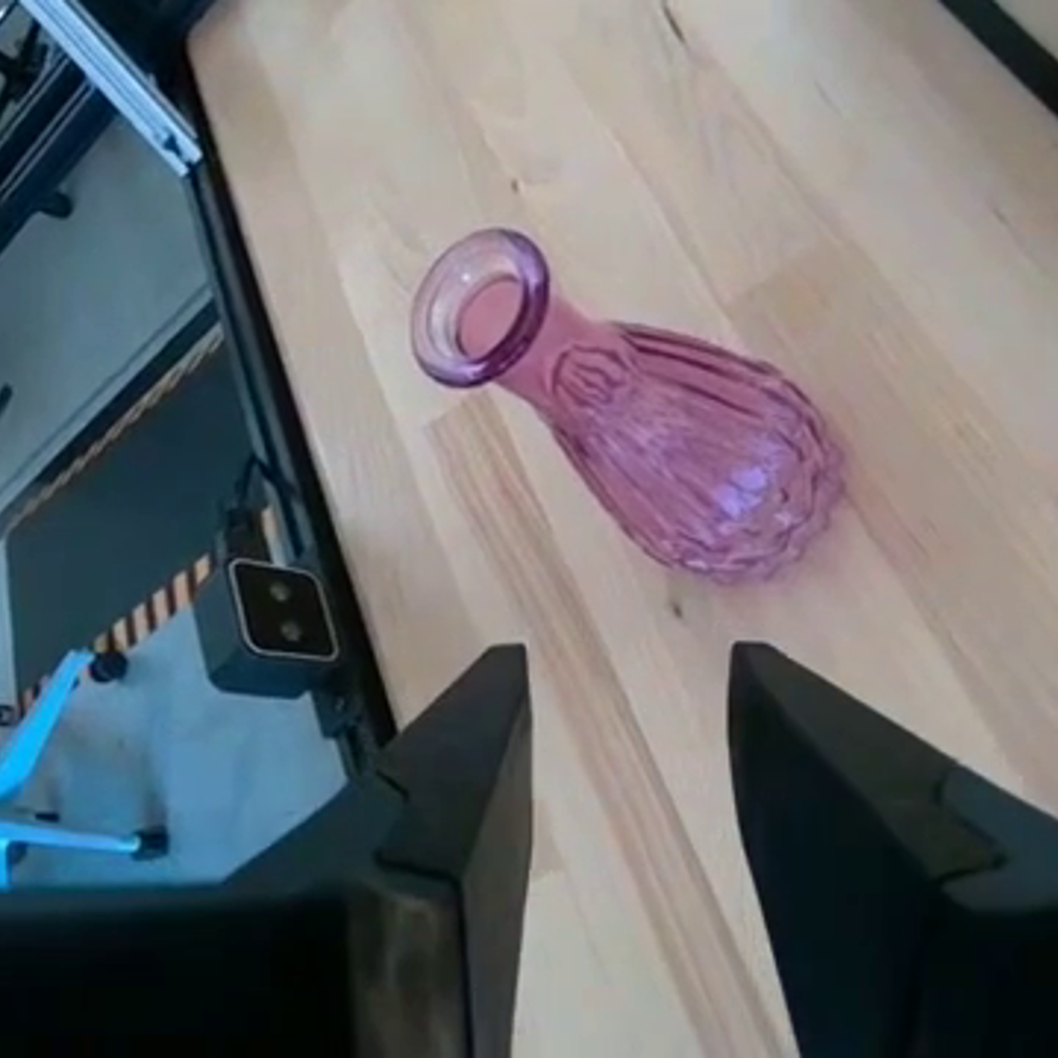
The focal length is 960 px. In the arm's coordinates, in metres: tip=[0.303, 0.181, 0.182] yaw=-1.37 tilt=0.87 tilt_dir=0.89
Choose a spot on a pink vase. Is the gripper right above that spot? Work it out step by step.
Pink vase: pixel (624, 418)
Spot straight below the gripper: (1012, 745)
Gap right in the picture ≈ -0.058 m
Gap up in the picture ≈ 0.075 m
Picture right, in the arm's axes = (cos(yaw), sin(yaw)) = (cos(-1.37), sin(-1.37)) = (0.199, -0.980)
Picture up, in the arm's axes = (-sin(yaw), cos(yaw)) = (0.980, 0.199)
Move = gap right × picture right + gap up × picture up = -0.058 × (0.199, -0.980) + 0.075 × (0.980, 0.199) = (0.062, 0.072) m
Target = tip + move = (0.303, 0.181) + (0.062, 0.072) = (0.365, 0.253) m
Length of the move = √(0.062² + 0.072²) = 0.095 m
Lined up (within 0.02 m)? 0.095 ≥ 0.02, so no
